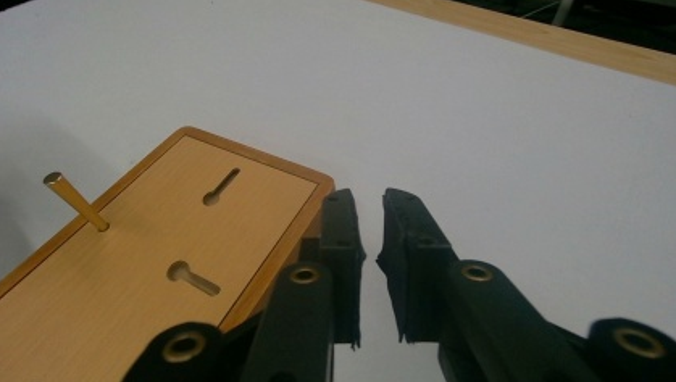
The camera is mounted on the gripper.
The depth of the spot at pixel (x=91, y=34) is 37.4 cm.
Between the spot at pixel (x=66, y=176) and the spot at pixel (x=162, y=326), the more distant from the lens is the spot at pixel (x=66, y=176).
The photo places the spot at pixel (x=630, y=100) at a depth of 26.6 cm.
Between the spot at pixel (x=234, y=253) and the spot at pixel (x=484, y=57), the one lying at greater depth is the spot at pixel (x=484, y=57).
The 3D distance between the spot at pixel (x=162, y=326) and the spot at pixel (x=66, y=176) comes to 16.1 cm.
